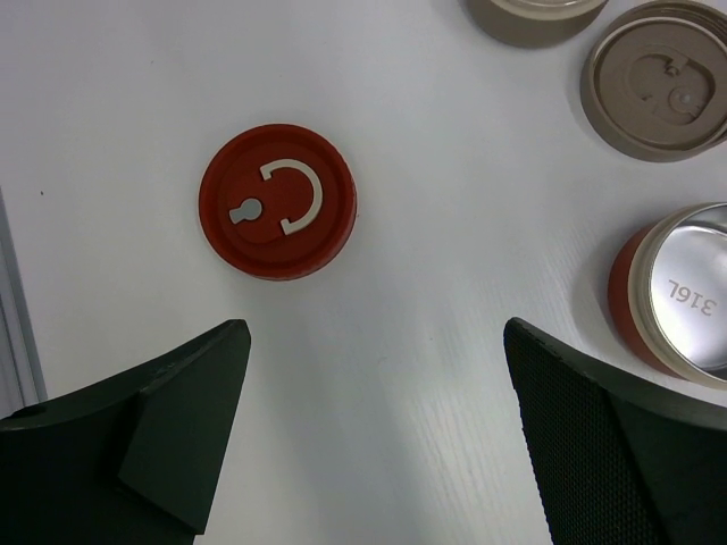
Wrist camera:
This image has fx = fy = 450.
The red lid at x=278, y=190 width? Use cm. Number only.
11.4
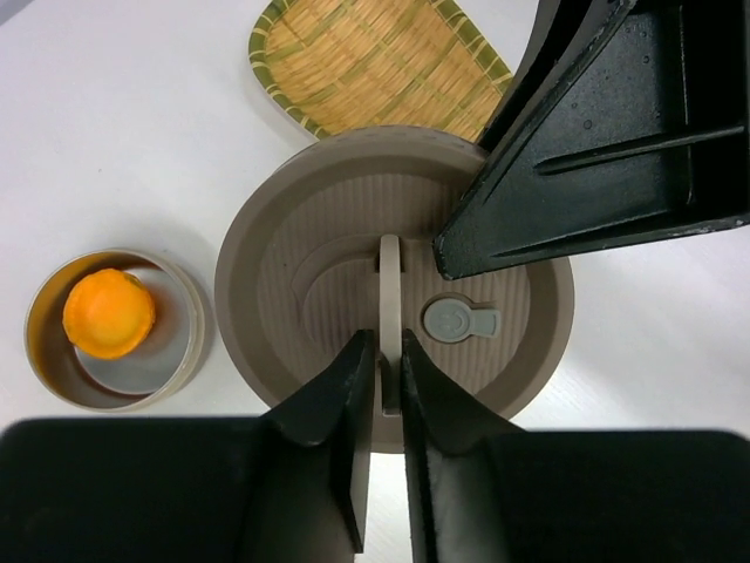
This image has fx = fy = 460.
The food width? Use cm. Number only.
6.3
